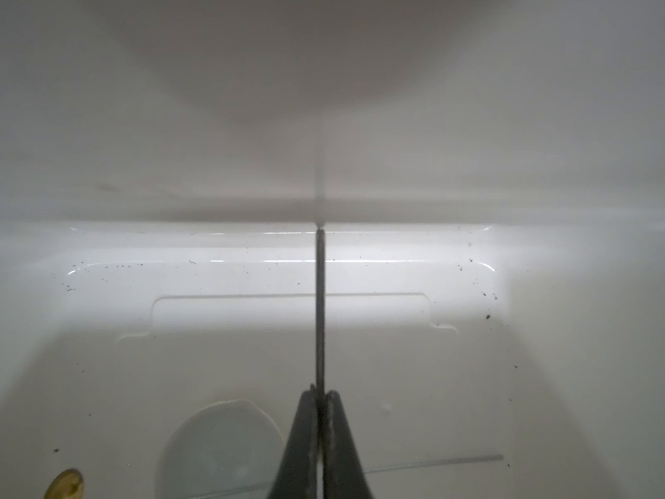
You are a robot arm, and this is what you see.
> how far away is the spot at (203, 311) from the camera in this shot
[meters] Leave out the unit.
0.165
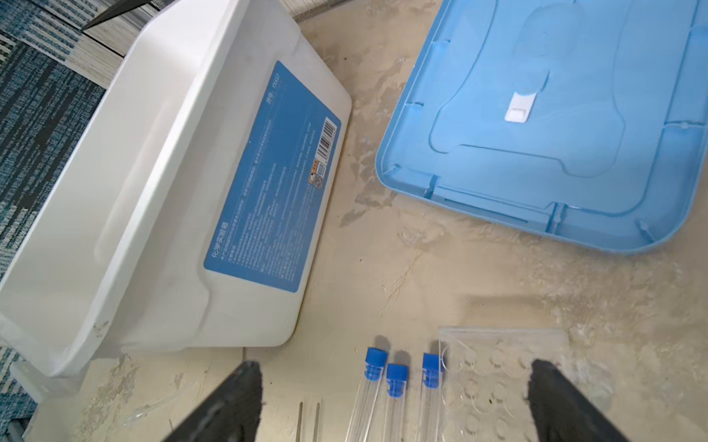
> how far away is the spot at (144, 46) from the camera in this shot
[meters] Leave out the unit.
0.432
